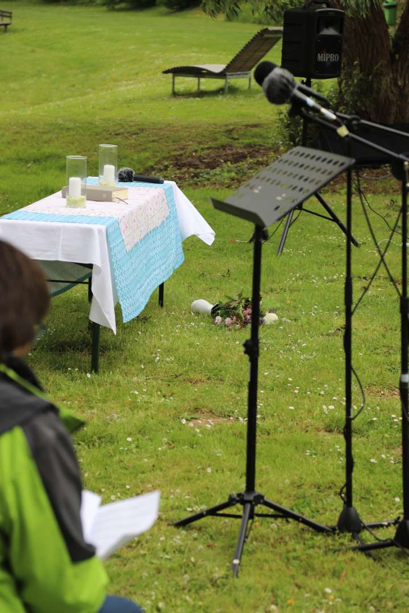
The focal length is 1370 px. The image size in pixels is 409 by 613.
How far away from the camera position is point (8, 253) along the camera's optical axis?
112 inches

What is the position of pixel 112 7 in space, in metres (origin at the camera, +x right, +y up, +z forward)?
(-4.91, 15.89, 72.80)

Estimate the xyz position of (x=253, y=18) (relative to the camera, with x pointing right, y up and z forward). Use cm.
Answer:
(220, 1291, 6134)

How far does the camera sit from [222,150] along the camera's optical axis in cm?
2274

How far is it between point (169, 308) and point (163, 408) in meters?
3.56

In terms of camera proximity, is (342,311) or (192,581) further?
(342,311)

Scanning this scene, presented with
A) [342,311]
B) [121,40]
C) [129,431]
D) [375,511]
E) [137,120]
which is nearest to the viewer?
[375,511]

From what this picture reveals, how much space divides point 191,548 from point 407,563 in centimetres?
91

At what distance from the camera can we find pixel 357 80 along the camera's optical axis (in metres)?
21.0

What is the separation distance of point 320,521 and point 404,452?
0.87 metres

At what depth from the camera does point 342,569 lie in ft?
18.4

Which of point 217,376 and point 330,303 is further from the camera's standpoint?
point 330,303

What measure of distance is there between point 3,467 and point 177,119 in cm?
2390

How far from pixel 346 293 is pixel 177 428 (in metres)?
2.54

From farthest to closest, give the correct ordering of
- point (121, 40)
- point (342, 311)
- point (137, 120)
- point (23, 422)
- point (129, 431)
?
1. point (121, 40)
2. point (137, 120)
3. point (342, 311)
4. point (129, 431)
5. point (23, 422)

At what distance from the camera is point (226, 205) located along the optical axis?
16.2 ft

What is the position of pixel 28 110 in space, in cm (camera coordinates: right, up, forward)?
(-414, 461, 3216)

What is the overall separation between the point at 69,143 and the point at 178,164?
2833 mm

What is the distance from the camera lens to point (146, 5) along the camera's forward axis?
241 ft

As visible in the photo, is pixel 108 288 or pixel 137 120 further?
pixel 137 120

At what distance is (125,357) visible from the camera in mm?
9667

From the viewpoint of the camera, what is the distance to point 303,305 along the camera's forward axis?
1201 centimetres

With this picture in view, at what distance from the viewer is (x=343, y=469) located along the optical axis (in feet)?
23.3
